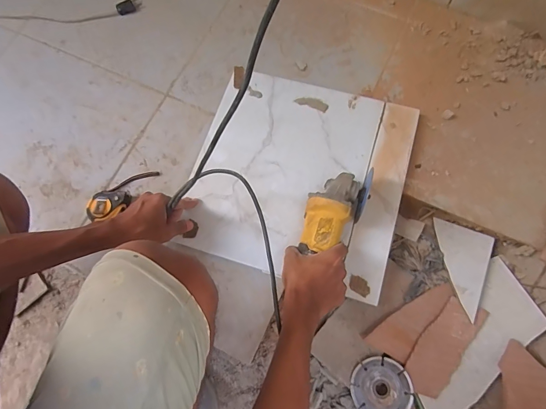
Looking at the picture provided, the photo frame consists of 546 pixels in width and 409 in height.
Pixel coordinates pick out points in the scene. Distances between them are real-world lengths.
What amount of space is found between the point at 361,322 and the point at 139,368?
0.43 meters

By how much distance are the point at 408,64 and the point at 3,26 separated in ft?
3.25

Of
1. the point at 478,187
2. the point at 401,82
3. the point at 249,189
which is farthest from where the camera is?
the point at 401,82

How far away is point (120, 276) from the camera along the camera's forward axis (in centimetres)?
27.4

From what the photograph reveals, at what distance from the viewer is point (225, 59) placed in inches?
29.18

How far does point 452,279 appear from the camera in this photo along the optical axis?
2.029 ft

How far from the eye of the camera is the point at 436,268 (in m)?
0.64

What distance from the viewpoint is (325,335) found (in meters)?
0.59

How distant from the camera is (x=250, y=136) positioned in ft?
2.21

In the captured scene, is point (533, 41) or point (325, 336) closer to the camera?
point (325, 336)

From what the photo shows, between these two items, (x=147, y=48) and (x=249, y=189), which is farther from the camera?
(x=147, y=48)

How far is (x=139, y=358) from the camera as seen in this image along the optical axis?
0.26 meters

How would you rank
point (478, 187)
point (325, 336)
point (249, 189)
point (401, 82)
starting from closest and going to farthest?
point (249, 189) < point (325, 336) < point (478, 187) < point (401, 82)

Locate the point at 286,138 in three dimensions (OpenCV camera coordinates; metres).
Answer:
(0.028, -0.135, 0.678)

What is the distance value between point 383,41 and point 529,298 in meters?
0.60

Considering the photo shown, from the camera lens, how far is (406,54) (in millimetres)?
753

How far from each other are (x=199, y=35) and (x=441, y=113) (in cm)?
56.1

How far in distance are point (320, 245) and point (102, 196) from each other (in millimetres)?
425

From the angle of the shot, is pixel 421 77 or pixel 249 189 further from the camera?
pixel 421 77

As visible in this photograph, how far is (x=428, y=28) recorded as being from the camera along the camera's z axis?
0.78 metres

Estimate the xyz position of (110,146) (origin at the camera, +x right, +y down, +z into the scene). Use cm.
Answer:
(-34.3, -12.2, 70.2)

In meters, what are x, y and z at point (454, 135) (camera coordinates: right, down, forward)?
(0.376, -0.143, 0.688)

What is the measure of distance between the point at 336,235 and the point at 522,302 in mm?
359
